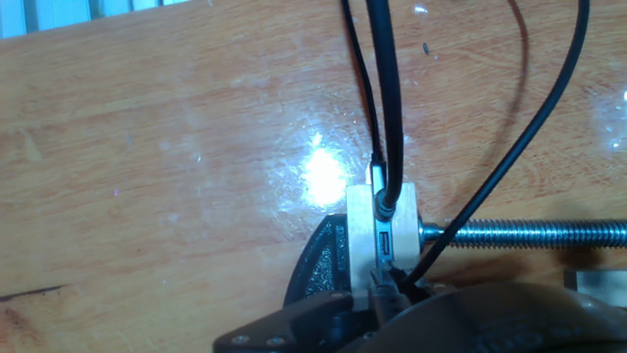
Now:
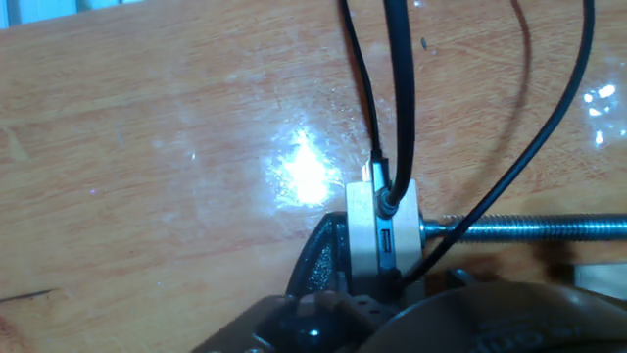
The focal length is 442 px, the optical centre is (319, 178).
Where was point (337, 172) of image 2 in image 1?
[339, 174]
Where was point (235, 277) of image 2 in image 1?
[238, 277]
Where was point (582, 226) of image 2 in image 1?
[582, 231]
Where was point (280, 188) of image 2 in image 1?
[283, 190]
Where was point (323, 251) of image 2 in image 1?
[323, 252]
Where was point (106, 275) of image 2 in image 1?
[114, 272]
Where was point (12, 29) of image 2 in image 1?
[29, 36]
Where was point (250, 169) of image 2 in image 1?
[253, 171]
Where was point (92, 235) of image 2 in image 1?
[101, 234]
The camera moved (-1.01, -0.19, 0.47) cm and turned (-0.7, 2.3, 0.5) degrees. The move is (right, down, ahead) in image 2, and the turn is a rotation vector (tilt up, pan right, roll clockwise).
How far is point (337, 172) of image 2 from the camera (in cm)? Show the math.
In image 1: (339, 174)
Lens distortion: small
With the camera's turn undone = (339, 174) rotated by (0.7, -2.3, -0.5) degrees = (321, 169)
Parallax in x = 321 − 337 = -16 px
Pixels from centre = 321 − 319 = 2 px
Depth = (focal length × move right − pixels from centre × move ahead) / parallax = (442 × (-1.01) − 2 × 0.47) / (-16) = (-446.42 − 0.94) / (-16) = -447.36 / (-16) = 28.0 cm
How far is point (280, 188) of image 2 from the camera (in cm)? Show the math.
In image 1: (283, 190)
Lens distortion: small
With the camera's turn undone = (283, 190) rotated by (0.7, -2.3, -0.5) degrees = (265, 185)
Parallax in x = 265 − 280 = -15 px
Pixels from centre = 265 − 319 = -54 px
Depth = (focal length × move right − pixels from centre × move ahead) / parallax = (442 × (-1.01) − (-54) × 0.47) / (-15) = (-446.42 − (-25.38)) / (-15) = -421.04 / (-15) = 28.1 cm
